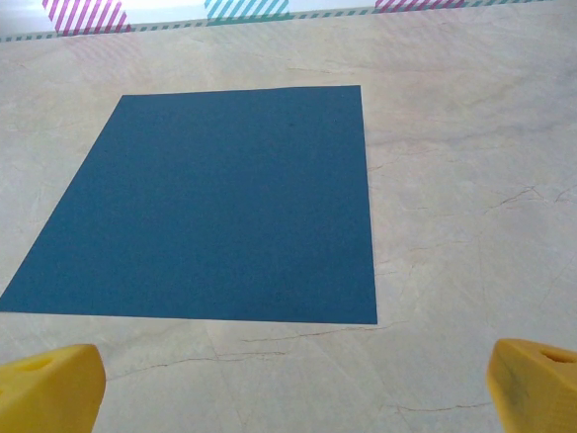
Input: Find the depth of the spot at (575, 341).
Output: It's 16.0 cm away.
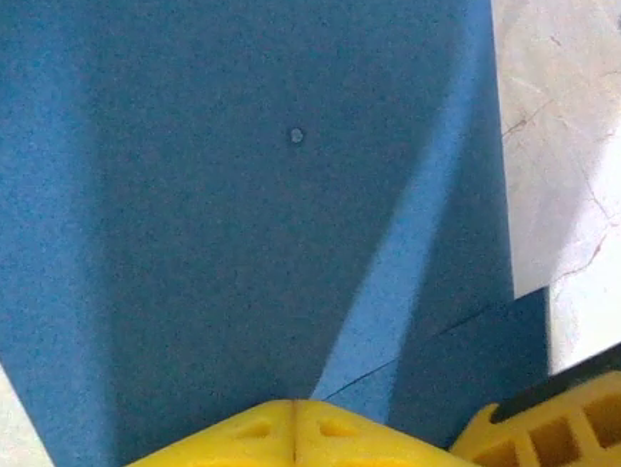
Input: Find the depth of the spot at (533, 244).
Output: It's 13.9 cm away.
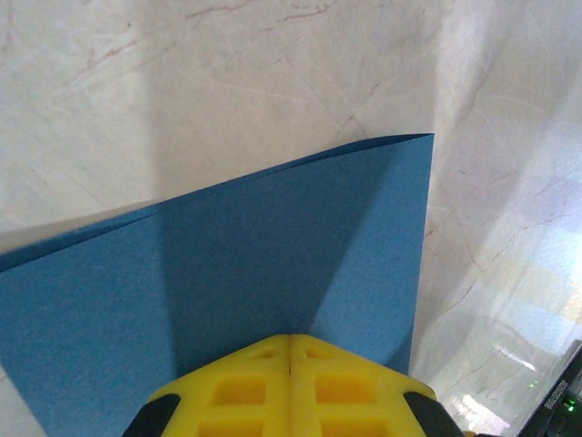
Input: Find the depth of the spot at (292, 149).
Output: It's 7.6 cm away.
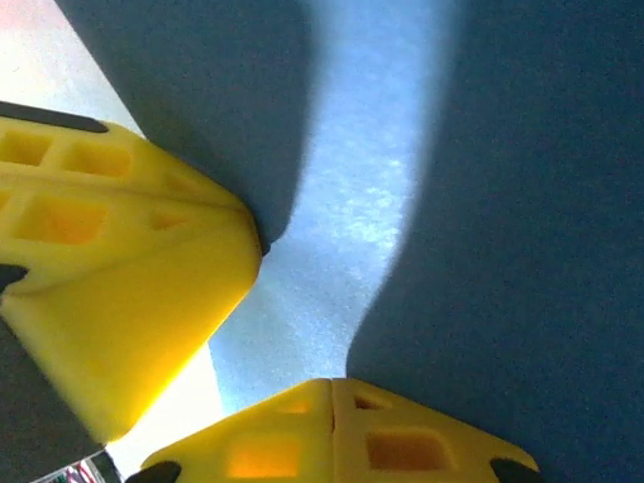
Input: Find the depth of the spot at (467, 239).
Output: It's 6.1 cm away.
